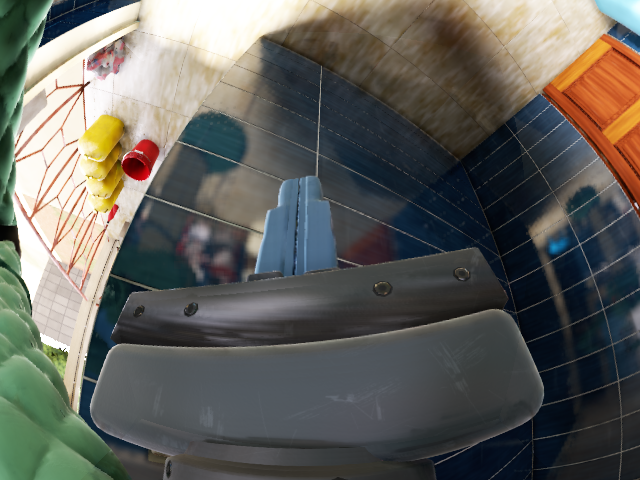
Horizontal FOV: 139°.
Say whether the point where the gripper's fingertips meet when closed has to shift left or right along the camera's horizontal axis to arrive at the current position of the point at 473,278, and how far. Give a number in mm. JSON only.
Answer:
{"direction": "right", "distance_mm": 47}

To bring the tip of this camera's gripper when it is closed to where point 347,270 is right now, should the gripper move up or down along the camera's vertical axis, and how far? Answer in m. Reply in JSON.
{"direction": "down", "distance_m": 0.035}

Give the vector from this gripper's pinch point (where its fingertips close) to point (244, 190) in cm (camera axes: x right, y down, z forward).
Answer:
(-18.4, -10.0, 50.1)

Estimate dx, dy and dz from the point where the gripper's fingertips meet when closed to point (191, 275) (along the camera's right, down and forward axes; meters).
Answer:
(-0.245, 0.097, 0.330)

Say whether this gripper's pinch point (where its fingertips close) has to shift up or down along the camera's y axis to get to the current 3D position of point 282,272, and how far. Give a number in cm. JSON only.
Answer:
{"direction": "down", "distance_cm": 3.8}

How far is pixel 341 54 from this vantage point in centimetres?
136.9

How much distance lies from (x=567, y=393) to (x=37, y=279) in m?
14.418

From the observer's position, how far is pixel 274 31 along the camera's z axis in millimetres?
1234

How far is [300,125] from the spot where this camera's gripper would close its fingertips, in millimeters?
886

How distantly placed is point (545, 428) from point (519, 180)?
159.9 cm

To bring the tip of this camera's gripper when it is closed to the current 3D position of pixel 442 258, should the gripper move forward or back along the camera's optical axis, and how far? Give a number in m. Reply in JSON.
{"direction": "back", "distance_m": 0.086}

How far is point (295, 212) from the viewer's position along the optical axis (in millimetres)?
116

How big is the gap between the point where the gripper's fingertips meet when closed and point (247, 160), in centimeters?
62.2

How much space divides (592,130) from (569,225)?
67.8 centimetres

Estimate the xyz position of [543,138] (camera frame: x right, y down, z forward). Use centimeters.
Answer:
(158.1, -71.8, 130.1)

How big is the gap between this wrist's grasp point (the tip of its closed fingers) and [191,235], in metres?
0.454

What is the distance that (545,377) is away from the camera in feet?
3.086

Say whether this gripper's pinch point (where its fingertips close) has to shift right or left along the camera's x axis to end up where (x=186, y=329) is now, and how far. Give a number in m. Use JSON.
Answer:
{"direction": "left", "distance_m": 0.025}

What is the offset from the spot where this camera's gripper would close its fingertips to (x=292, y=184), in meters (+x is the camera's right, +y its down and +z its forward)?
(-0.005, -0.002, -0.012)

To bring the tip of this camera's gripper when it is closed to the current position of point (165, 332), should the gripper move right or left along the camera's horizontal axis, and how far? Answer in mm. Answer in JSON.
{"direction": "left", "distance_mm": 31}
